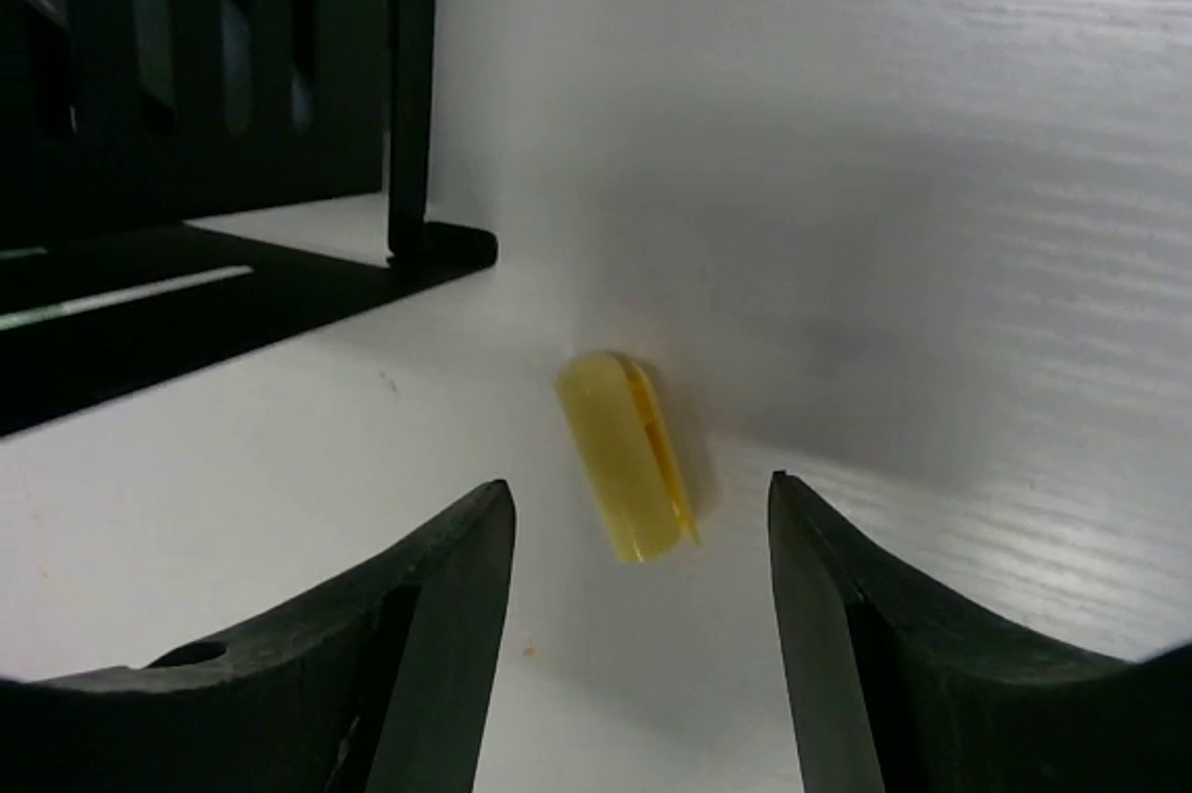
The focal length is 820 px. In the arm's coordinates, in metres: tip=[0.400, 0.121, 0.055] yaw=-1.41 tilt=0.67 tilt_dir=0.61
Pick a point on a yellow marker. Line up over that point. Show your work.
Yellow marker: at (607, 393)
Going straight down, the gripper lands at: (679, 452)
Offset right in the picture ≈ -0.011 m
Offset up in the picture ≈ 0.015 m
Picture right, in the arm's axes = (cos(yaw), sin(yaw)) = (cos(-1.41), sin(-1.41)) = (0.160, -0.987)
Picture up, in the arm's axes = (-sin(yaw), cos(yaw)) = (0.987, 0.160)
Move = offset right · picture right + offset up · picture up = -0.011 · (0.160, -0.987) + 0.015 · (0.987, 0.160) = (0.013, 0.013) m
New position = tip + move = (0.400, 0.121) + (0.013, 0.013) = (0.413, 0.134) m
Length of the move = √(0.013² + 0.013²) = 0.018 m
Lined up to begin with (within 0.02 m)? 0.018 < 0.02, so yes
